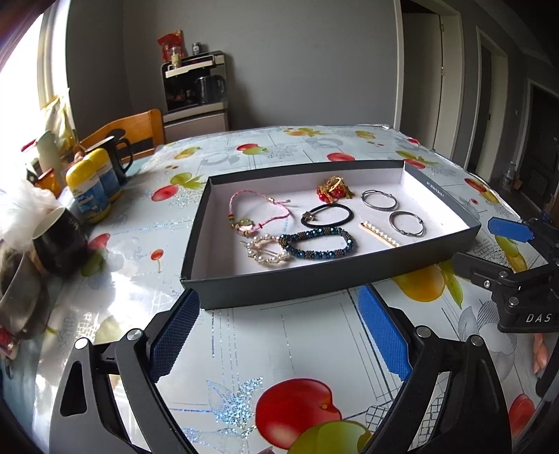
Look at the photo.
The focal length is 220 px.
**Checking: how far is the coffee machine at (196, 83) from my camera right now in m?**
0.983

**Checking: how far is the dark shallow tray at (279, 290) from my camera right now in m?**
0.155

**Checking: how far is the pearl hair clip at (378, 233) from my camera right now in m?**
0.214

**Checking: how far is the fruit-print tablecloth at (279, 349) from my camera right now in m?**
0.136

